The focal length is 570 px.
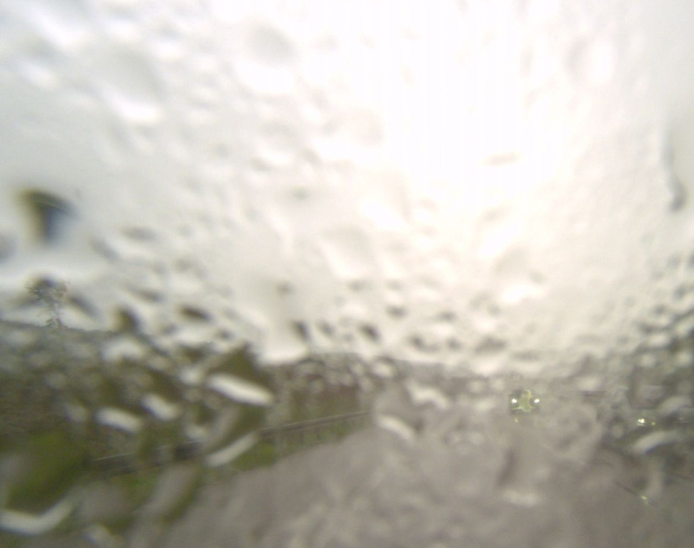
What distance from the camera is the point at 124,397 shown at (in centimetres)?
1931

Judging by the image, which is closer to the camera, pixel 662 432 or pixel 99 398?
pixel 662 432

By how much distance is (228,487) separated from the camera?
10358 millimetres

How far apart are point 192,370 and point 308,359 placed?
20328 mm

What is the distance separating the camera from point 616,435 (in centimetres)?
1326

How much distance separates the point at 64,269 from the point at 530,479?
14.4 m

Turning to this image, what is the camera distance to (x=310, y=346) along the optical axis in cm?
4795

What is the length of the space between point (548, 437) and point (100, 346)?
25876 millimetres

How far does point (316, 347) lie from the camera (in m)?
48.6

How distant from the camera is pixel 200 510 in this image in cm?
843

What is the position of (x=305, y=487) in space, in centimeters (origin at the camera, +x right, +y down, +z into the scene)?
(-74, 384, 999)

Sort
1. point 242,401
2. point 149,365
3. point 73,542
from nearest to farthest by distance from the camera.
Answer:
1. point 73,542
2. point 242,401
3. point 149,365

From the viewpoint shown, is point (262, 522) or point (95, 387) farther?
point (95, 387)

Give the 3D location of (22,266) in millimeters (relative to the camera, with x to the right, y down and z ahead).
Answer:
(-8473, 83, 17545)

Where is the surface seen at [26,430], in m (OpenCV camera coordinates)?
(-7.06, 3.68, 13.86)

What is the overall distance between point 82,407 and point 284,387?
19.0 meters

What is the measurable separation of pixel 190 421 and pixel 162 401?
1490 mm

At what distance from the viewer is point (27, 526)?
9.08 meters

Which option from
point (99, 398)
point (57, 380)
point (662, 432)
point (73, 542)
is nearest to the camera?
point (73, 542)

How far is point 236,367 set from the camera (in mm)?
33761

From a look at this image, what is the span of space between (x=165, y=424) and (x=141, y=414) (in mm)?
761

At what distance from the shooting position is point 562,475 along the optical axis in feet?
31.5
